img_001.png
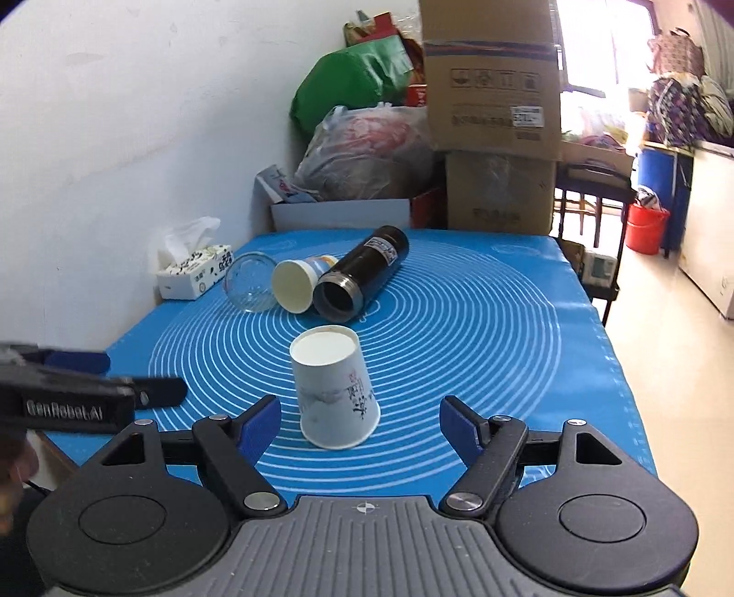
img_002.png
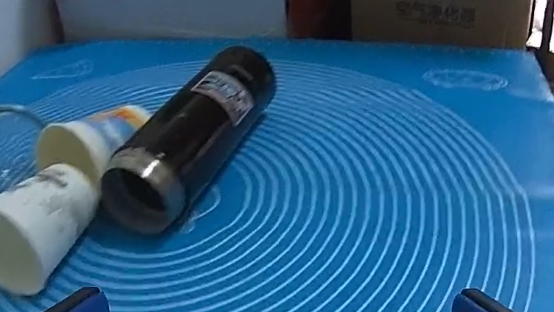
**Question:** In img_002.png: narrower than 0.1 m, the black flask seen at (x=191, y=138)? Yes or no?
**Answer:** yes

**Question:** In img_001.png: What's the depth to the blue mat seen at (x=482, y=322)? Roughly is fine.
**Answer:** approximately 0.40 m

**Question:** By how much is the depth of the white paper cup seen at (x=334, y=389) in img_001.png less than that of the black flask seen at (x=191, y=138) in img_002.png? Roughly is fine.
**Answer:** 0.15 m

